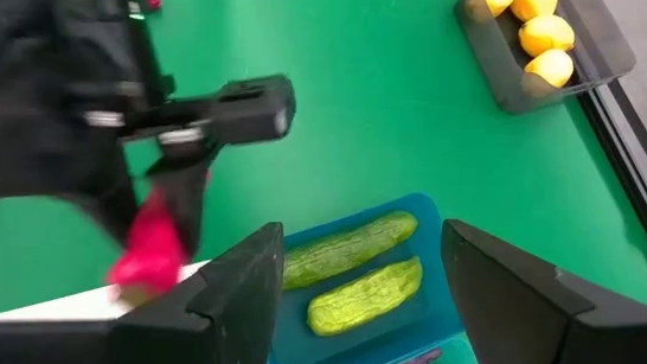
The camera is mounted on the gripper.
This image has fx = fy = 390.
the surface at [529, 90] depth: 0.446 m
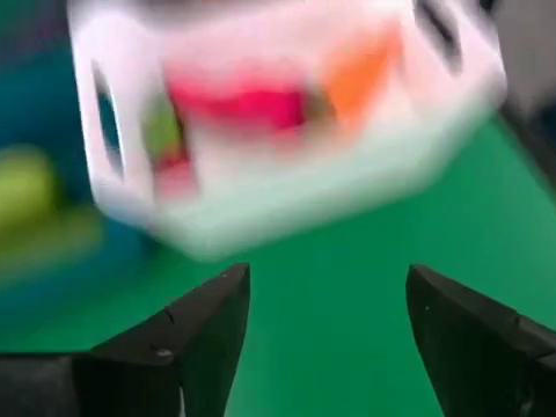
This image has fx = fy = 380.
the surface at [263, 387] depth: 0.192 m
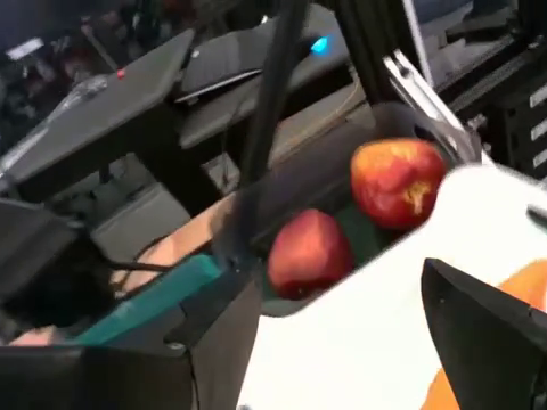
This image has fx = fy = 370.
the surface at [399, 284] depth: 0.212 m
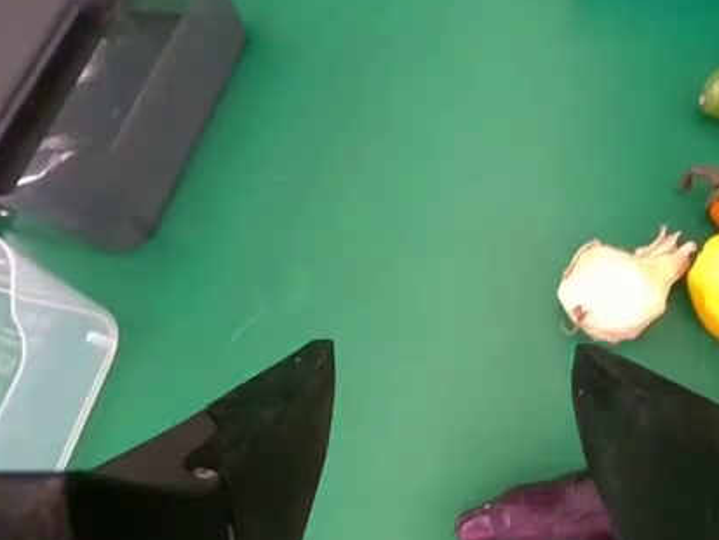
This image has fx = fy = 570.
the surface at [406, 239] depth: 0.286 m
